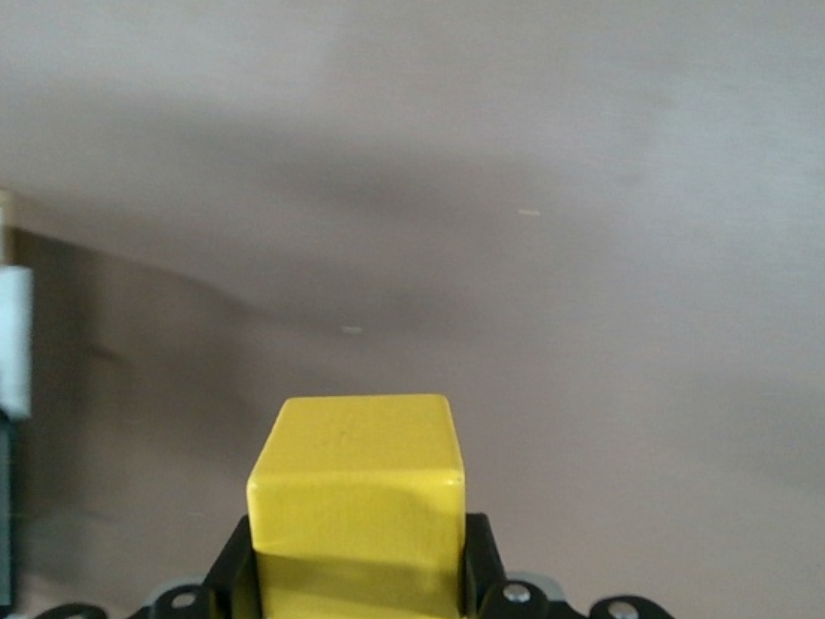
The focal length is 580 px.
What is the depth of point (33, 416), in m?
0.531
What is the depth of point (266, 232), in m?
0.427
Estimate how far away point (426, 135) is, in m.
0.381
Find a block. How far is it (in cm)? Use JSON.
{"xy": [357, 480], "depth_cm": 13.2}
